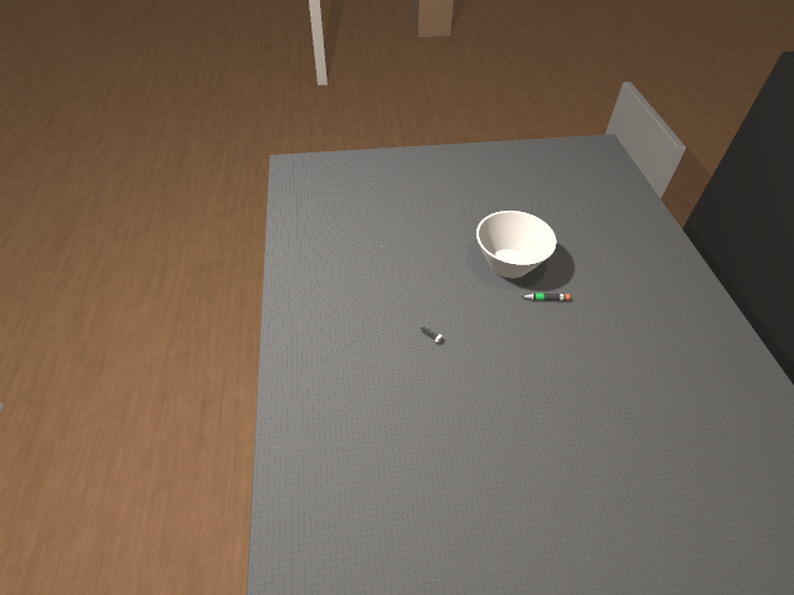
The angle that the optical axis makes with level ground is 49°.
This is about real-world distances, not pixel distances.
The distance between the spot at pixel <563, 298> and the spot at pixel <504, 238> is 0.183 metres.
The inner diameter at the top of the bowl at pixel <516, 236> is 0.148 metres.
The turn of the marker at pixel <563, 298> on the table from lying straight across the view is 0°.
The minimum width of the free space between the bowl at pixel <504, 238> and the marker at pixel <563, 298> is 0.043 metres.
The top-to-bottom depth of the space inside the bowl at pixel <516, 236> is 0.073 metres.
